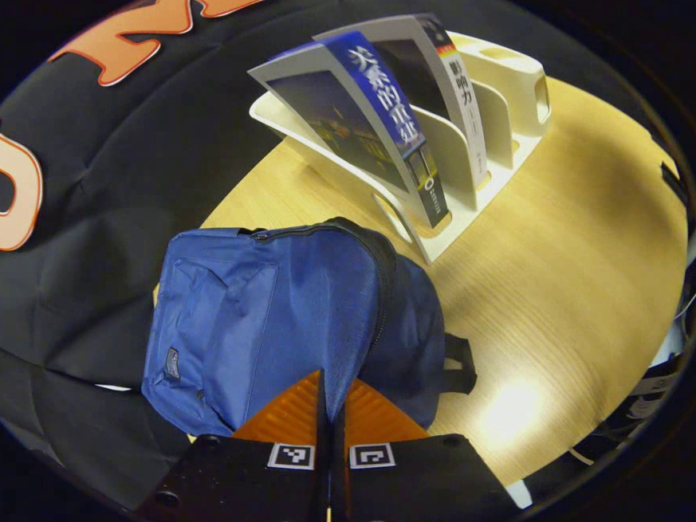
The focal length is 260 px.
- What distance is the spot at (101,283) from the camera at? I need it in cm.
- It's 40.8 cm away.
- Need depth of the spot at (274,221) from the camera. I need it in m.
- It's roughly 0.427 m from the lens.
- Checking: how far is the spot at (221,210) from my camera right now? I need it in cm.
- Approximately 51.0 cm.
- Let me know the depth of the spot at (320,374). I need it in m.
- It's 0.130 m away.
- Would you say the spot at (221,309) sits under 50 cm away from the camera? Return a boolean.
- True
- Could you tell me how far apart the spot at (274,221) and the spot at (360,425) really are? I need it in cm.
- About 40.0 cm.
